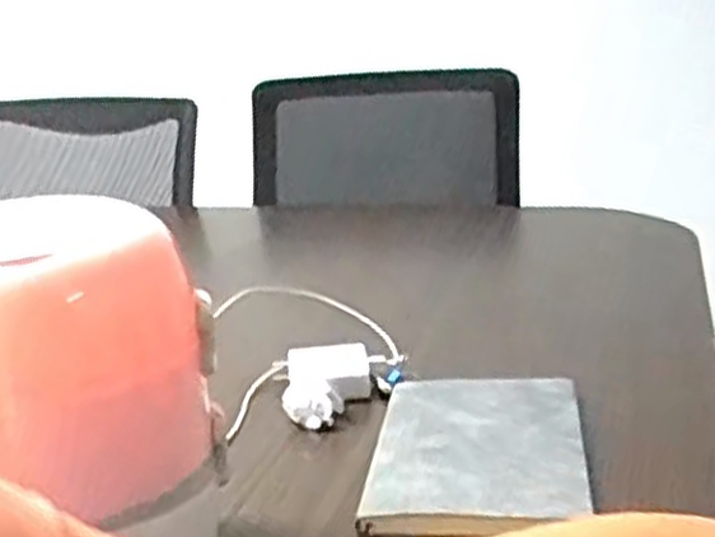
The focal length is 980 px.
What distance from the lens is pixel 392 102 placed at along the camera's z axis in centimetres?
164.4

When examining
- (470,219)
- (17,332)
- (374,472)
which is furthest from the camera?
(470,219)

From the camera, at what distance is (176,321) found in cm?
53.3

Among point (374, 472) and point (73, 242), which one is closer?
point (73, 242)

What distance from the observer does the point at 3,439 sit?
19.36 inches

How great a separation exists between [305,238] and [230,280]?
19.4 centimetres

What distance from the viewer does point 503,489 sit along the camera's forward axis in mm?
625

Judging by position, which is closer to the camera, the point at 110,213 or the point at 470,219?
the point at 110,213

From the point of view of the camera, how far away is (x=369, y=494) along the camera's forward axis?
64.2cm

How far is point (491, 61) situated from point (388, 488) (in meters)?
1.032

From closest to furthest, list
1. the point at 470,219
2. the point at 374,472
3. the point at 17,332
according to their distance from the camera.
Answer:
the point at 17,332
the point at 374,472
the point at 470,219

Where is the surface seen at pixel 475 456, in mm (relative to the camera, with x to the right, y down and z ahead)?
(80, 127, 667)

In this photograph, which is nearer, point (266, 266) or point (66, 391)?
point (66, 391)

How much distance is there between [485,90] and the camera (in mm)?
1584

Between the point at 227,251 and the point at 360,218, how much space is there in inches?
11.25

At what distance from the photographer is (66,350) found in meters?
0.497

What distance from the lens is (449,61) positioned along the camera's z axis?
1580mm

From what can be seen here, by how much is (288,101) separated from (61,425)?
1.246 meters

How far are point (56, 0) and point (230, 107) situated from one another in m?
0.351

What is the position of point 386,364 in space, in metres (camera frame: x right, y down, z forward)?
(0.024, 0.081, 0.835)

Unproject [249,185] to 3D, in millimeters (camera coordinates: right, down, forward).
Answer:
(-192, -149, 1758)

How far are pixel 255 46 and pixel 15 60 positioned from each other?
1.579 ft

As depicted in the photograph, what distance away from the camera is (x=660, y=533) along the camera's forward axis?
1.289 ft
